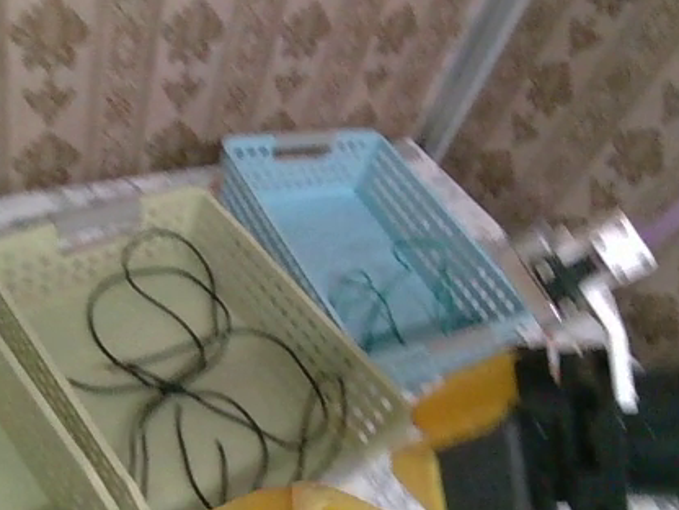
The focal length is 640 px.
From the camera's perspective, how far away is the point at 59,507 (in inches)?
15.89

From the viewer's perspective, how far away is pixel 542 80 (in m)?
0.85

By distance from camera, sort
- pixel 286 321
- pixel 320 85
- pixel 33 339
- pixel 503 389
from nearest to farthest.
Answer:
pixel 503 389 < pixel 33 339 < pixel 286 321 < pixel 320 85

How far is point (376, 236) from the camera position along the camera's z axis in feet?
2.47

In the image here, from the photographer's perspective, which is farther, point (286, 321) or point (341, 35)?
point (341, 35)

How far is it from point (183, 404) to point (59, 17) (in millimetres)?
347

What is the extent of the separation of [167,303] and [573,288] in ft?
1.31

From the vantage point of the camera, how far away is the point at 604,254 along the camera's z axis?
25.1 cm

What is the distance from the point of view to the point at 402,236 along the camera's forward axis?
74.3 cm

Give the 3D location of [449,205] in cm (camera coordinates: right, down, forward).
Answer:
(14.4, -6.5, 86.4)

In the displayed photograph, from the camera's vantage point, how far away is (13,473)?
0.41 m

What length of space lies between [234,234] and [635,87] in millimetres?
506

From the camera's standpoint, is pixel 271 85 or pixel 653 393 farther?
pixel 271 85

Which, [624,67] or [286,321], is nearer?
[286,321]

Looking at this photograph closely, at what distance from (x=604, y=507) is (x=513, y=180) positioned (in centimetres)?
70.4

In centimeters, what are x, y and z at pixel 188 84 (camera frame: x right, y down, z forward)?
(-16.0, -18.0, 66.9)

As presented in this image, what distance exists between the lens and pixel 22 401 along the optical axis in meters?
0.39

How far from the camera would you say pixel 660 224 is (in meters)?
0.77

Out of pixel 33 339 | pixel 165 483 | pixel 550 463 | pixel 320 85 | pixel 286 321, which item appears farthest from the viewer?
pixel 320 85

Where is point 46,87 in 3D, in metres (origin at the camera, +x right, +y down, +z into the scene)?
(-0.270, -0.155, 0.570)

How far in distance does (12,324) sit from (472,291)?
0.44 meters

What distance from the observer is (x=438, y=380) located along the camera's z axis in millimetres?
629

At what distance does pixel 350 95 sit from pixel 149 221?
37.8 centimetres
